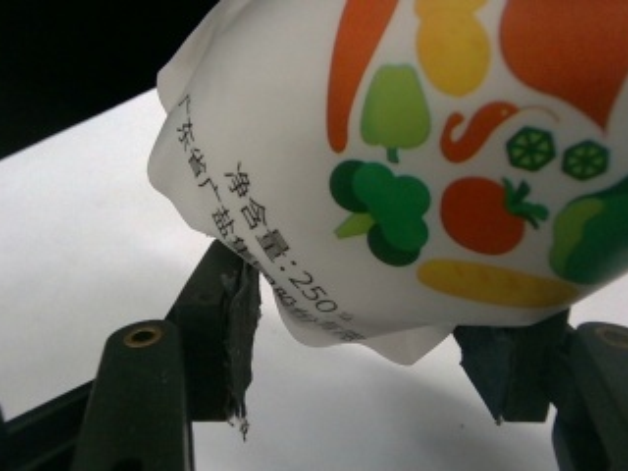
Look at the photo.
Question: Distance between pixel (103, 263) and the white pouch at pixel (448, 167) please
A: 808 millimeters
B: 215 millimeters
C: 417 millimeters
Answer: B: 215 millimeters

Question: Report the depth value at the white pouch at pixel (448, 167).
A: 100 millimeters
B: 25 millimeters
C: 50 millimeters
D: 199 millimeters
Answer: C: 50 millimeters

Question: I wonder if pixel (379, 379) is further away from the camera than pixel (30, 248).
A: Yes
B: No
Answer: B: No

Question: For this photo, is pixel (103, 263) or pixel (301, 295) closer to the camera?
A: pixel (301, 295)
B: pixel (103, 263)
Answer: A: pixel (301, 295)

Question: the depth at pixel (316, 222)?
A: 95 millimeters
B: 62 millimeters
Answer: B: 62 millimeters

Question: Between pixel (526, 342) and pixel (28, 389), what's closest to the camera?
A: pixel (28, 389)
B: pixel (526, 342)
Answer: B: pixel (526, 342)

